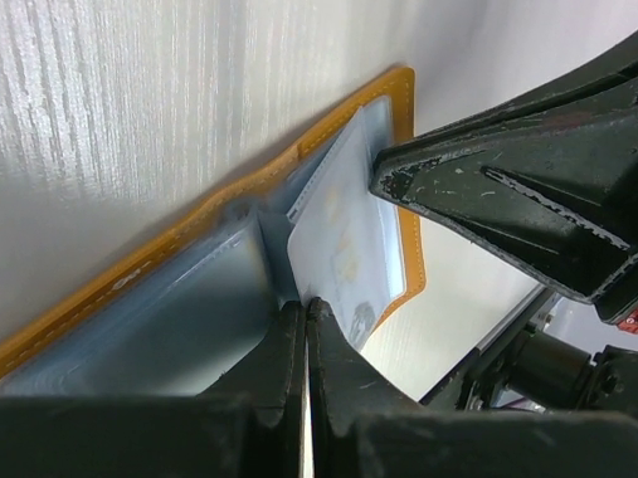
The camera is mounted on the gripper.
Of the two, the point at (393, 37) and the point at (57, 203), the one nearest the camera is the point at (57, 203).
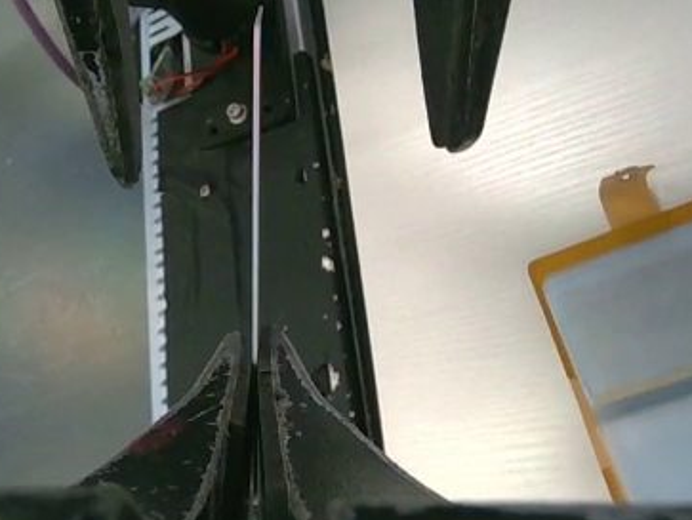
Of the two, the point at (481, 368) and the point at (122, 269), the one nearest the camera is the point at (481, 368).
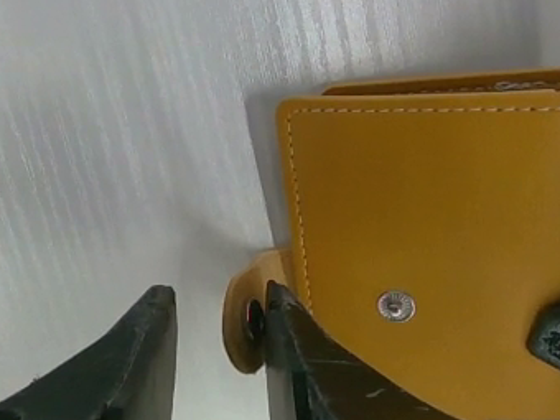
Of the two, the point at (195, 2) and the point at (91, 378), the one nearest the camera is the point at (91, 378).
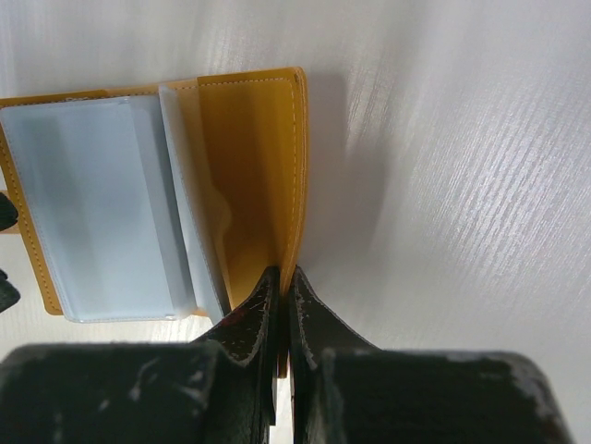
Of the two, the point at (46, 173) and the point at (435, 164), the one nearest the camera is the point at (435, 164).
